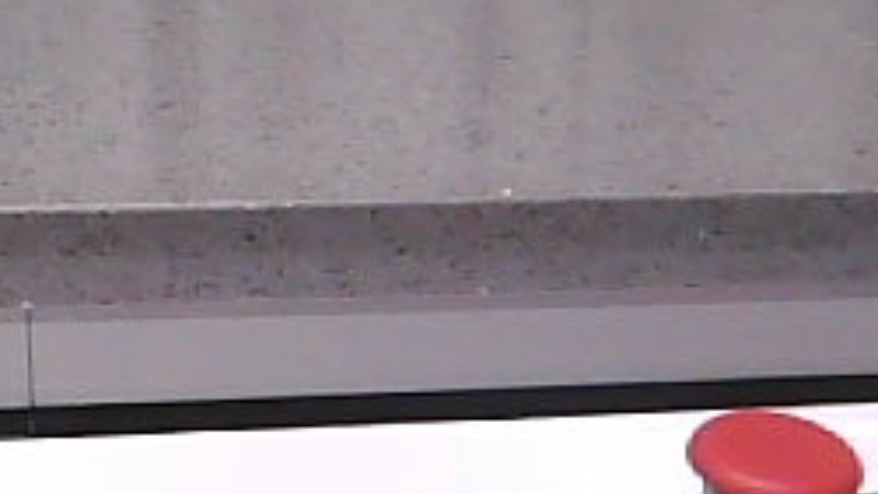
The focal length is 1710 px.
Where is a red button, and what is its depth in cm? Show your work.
Position in the image: (781, 467)
Edges: (690, 443), (860, 486)
Span in pixels = √((860 - 690)² + (486 - 443)²) = 175 px
Real span ≈ 3.7 cm
Depth = focal length · real span / span in pixels = 1710 · 3.7 / 175 = 36.2 cm
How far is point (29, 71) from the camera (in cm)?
71.3
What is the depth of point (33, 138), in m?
0.65
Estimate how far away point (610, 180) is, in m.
0.64
